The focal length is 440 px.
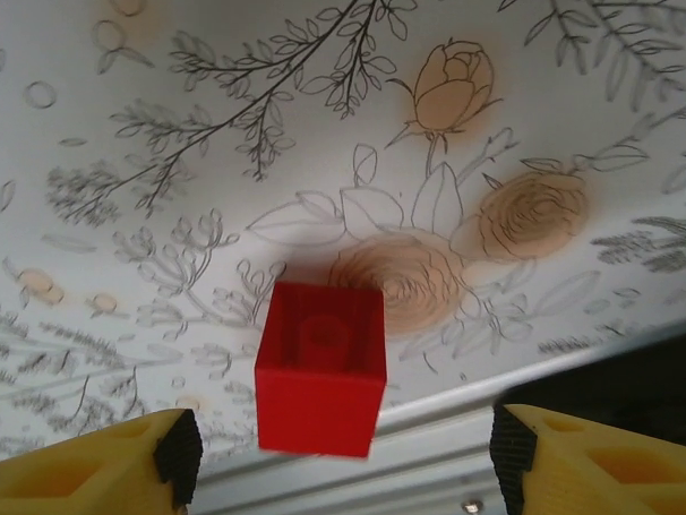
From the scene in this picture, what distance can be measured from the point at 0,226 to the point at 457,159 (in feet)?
0.404

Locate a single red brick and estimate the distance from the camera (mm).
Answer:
(322, 368), 107 mm

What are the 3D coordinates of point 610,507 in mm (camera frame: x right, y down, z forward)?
(34, 32, 56)

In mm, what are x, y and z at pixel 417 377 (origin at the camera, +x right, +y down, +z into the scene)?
(25, 41, 152)

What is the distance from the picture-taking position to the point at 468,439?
0.175 meters

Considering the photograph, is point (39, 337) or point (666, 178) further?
point (39, 337)

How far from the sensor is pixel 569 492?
65 mm

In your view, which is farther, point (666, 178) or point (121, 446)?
point (666, 178)

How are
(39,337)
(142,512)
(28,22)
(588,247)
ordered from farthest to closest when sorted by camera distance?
(39,337) > (588,247) > (28,22) > (142,512)

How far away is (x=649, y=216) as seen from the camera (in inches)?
4.31

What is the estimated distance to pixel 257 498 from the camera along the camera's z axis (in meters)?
0.214

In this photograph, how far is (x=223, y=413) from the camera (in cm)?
17.0

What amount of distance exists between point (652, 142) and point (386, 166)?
5.9cm

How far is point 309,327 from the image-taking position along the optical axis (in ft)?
0.380

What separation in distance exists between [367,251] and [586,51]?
0.066 meters

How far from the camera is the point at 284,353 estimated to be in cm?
10.9

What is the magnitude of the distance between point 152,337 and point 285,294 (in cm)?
5.4

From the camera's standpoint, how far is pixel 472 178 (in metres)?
0.105
